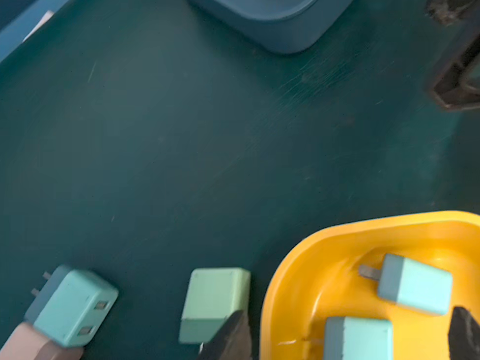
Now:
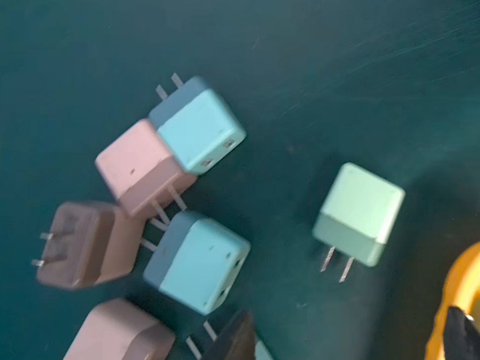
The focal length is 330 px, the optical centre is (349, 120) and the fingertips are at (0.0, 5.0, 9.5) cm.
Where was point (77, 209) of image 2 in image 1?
out of view
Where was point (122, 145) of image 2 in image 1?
[4, 354]
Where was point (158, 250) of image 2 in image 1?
out of view
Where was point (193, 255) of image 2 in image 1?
out of view
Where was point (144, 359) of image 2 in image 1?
out of view
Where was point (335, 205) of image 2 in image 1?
[190, 308]
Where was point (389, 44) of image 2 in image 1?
[216, 164]
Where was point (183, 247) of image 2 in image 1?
out of view
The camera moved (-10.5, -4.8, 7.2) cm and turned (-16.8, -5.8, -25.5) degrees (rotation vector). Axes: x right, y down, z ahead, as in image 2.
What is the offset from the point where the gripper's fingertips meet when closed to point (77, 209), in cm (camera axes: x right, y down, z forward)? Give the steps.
Same point in image 1: out of view, so can't triangulate
Depth by eye ≈ 18.0 cm
Right of the camera ≈ -14.9 cm
Down from the camera ≈ 4.5 cm
Offset = (right, down, depth) − fingertips = (-14.9, 4.5, 18.0) − (0.0, 5.0, 9.5) = (-14.9, -0.5, 8.5) cm
Between the fingers? no
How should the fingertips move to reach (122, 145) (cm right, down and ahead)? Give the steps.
Same point in image 1: (4, 354)
Lens distortion: small
Without the rotation = (4, 354) rotated by (16.8, 5.8, 25.5) degrees = (55, 91)
Parallax in x = 55 − 122 = -67 px
Pixels from centre = 55 − 349 = -294 px
Depth = (focal length × move right − pixels from centre × move ahead) ÷ parallax = (330 × (-10.5) − (-294) × 7.2) ÷ (-67) = (-3465 − (-2116.8)) ÷ (-67) = -1348.2 ÷ (-67) = 20.1 cm
Right of the camera = (x − centre x) × depth ÷ focal length = (122 − 349) × 20.1 ÷ 330 = -13.8 cm
Down from the camera = (y − centre y) × depth ÷ focal length = (145 − 120) × 20.1 ÷ 330 = 1.5 cm
Offset = (right, down, depth) − fingertips = (-13.8, 1.5, 20.1) − (0.0, 5.0, 9.5) = (-13.8, -3.5, 10.6) cm
Between the fingers? no
